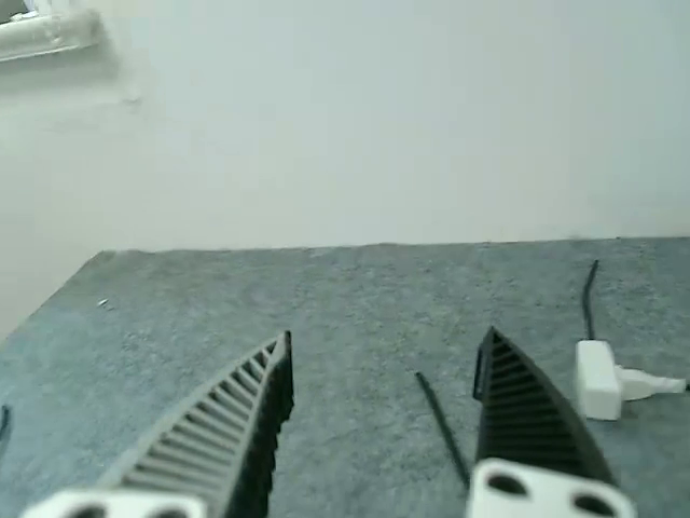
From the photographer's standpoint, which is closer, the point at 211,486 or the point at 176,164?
the point at 211,486

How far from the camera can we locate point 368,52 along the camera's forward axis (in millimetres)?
431

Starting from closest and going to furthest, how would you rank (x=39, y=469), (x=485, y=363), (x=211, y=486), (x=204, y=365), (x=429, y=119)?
(x=211, y=486) < (x=485, y=363) < (x=39, y=469) < (x=204, y=365) < (x=429, y=119)

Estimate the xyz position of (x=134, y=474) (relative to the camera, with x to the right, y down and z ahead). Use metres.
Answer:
(-0.033, 0.035, 0.078)

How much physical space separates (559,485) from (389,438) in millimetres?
271

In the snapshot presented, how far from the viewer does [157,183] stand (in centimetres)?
54.4

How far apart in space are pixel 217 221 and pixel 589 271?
1.287ft

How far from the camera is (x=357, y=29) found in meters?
0.42

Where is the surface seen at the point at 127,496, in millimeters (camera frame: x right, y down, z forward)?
(-32, 35, 72)

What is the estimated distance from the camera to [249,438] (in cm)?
8.7

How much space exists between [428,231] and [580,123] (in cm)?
16.8

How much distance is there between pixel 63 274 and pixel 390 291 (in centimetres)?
44.9

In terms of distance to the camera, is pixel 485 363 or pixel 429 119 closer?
pixel 485 363

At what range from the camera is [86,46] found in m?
0.48

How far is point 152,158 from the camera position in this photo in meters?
0.53

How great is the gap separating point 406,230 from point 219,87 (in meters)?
0.23

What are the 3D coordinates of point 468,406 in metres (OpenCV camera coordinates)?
(0.090, 0.105, 0.347)

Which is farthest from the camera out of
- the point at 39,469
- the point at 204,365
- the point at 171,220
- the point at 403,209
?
the point at 171,220

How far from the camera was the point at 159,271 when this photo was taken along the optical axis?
537mm

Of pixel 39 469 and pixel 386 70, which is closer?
pixel 39 469

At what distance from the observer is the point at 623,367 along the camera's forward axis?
1.200 feet

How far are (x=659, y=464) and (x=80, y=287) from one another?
21.04 inches

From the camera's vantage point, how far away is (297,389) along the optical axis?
1.230 feet
